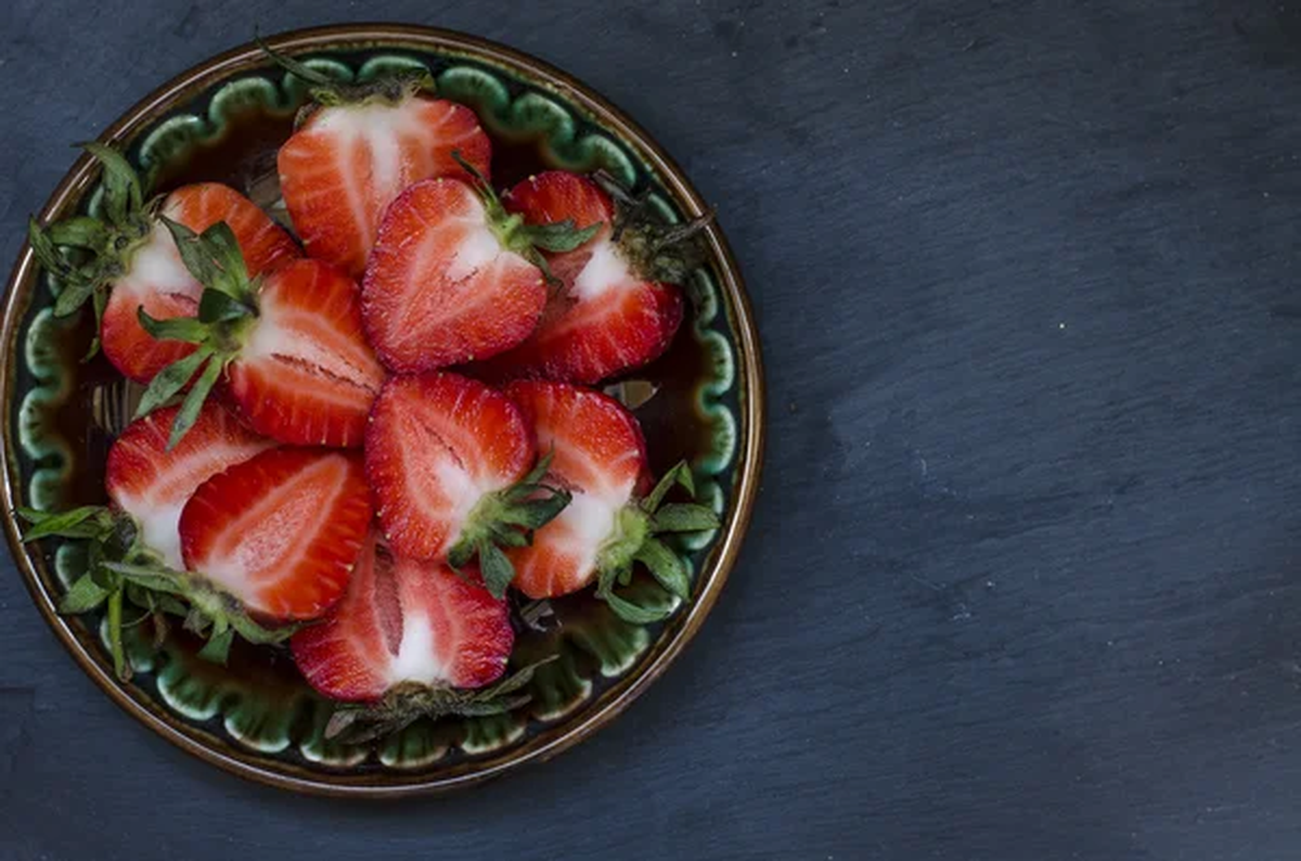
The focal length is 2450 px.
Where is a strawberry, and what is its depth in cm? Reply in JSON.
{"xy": [157, 532], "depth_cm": 49.9}
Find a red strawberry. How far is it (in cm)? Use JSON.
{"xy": [148, 261], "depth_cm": 49.7}
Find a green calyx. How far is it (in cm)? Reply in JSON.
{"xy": [144, 586], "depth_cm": 50.0}
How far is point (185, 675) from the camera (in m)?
0.522
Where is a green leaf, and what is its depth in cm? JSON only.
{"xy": [66, 523], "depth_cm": 50.2}
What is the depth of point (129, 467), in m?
0.501
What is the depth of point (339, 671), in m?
0.507
